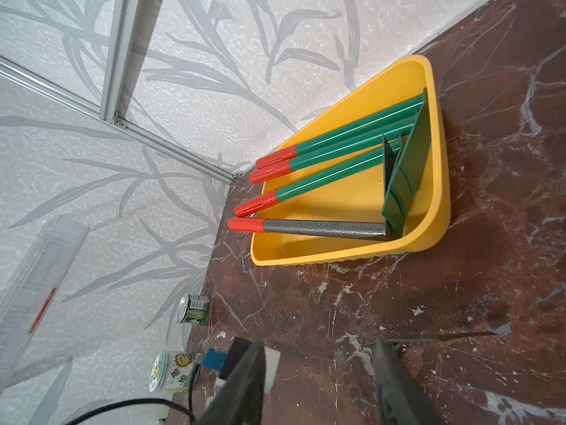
Operator: How far forward, along the gripper's axis, is the red grip near (288, 152) from the tips of the jaws? Tell me briefly.
Robot: Still 394 mm.
Operator: For alignment with the red grip near (288, 152), is a rightward move of the end effector required? True or false?
Robot: false
